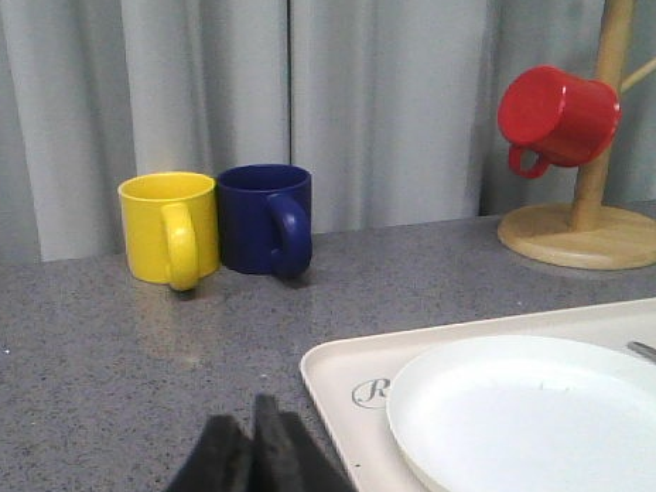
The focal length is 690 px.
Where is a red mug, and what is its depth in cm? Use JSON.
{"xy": [557, 115], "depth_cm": 55.1}
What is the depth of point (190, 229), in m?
0.580
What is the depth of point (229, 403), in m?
0.455
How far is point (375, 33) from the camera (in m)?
0.662
